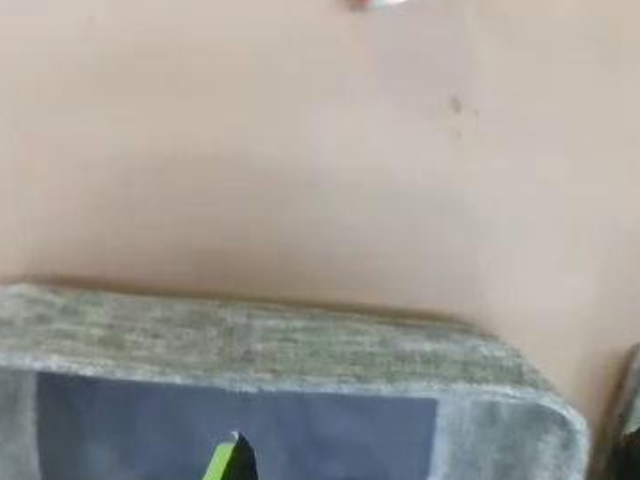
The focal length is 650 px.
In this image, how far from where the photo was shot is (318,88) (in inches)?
11.75

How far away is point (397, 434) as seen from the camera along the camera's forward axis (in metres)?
0.320

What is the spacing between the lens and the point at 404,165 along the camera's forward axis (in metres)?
0.308

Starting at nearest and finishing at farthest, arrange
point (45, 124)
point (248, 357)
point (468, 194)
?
point (248, 357), point (45, 124), point (468, 194)

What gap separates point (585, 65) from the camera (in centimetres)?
30.9

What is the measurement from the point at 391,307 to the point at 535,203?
0.090 meters

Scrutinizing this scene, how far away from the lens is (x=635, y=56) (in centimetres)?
31.0

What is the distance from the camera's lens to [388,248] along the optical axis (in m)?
0.313

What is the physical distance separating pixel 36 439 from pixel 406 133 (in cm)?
24.0

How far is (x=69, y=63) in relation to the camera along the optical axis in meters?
0.285

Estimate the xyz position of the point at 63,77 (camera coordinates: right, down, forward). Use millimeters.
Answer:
(-122, -77, 286)

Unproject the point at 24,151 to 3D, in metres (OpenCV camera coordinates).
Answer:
(-0.142, -0.044, 0.289)

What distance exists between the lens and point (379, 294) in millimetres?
315

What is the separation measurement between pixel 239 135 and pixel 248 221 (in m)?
0.040

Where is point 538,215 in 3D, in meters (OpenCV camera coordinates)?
(0.111, -0.013, 0.318)

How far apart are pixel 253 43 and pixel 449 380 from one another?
0.174 m

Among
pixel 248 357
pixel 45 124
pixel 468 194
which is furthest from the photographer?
pixel 468 194

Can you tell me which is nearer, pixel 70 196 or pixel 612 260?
pixel 70 196

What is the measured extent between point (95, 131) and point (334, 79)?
11.4 cm

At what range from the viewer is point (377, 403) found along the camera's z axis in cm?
31.7

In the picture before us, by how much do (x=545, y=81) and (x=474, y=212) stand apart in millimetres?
77
